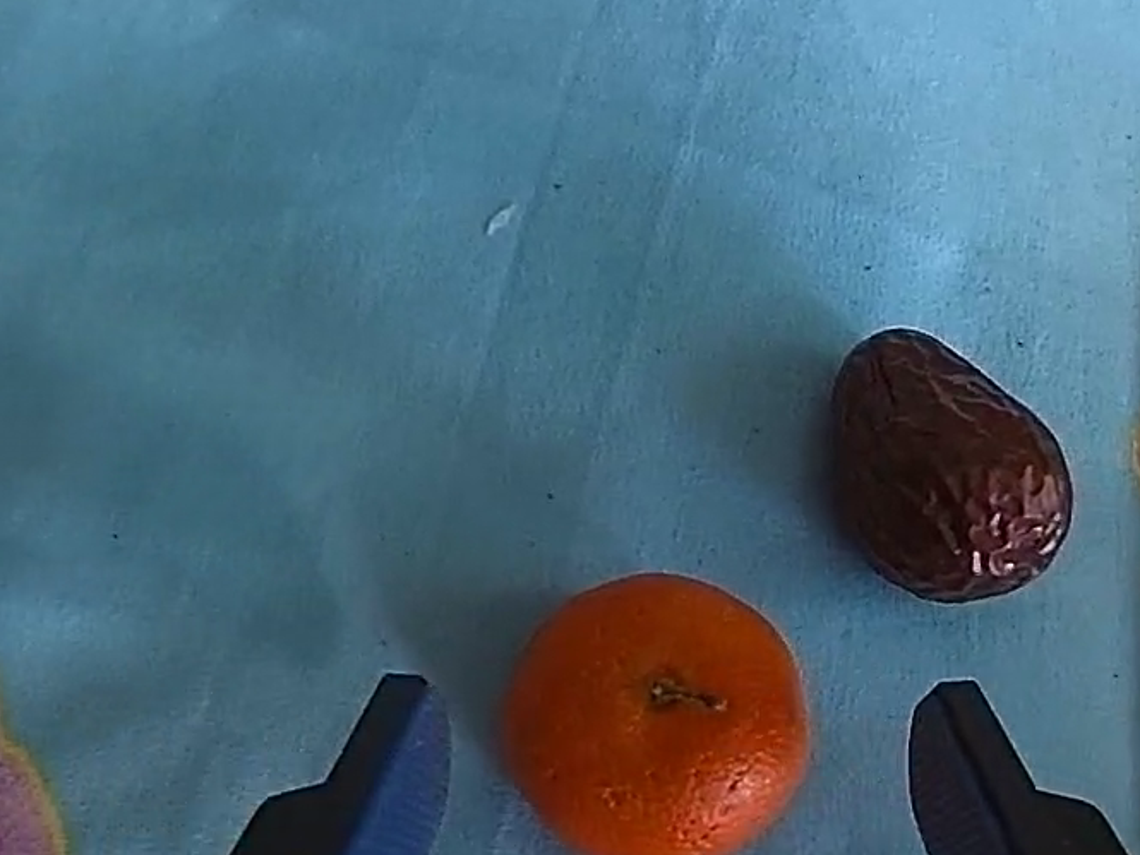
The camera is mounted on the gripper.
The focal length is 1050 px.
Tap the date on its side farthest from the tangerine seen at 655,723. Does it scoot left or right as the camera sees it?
left
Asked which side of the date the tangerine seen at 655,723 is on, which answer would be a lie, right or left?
right
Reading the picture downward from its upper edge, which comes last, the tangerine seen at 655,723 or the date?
the tangerine
